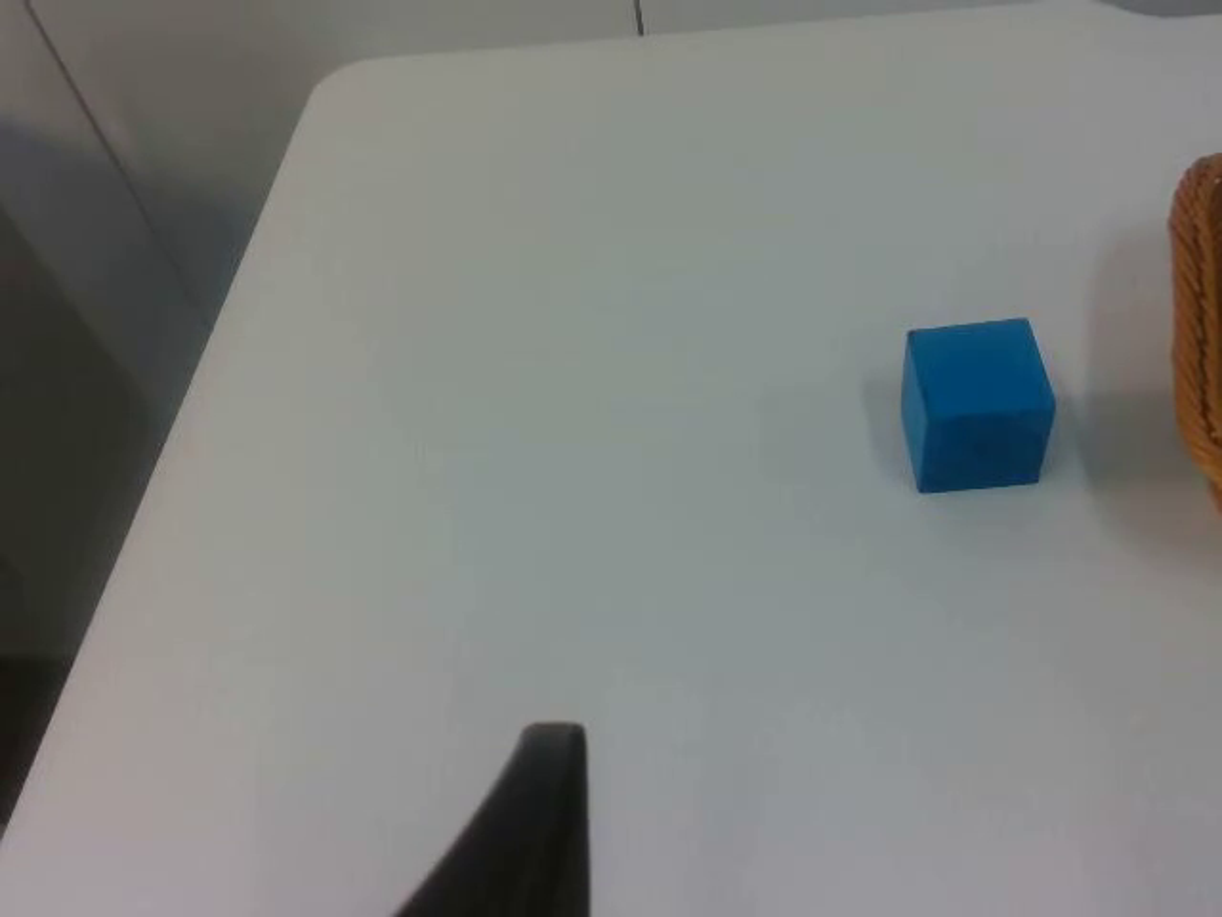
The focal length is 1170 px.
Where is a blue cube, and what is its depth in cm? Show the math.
Location: (978, 405)
Opposite edges: (970, 323), (986, 488)
Size in the image = √((986 − 970)² + (488 − 323)²) = 166 px
Physical size ≈ 6.9 cm
Depth = focal length × physical size ÷ size in the image = 1170 × 6.9 ÷ 166 = 48.6 cm
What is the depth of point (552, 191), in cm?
65.9
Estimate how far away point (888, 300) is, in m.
0.569
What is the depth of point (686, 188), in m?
0.646
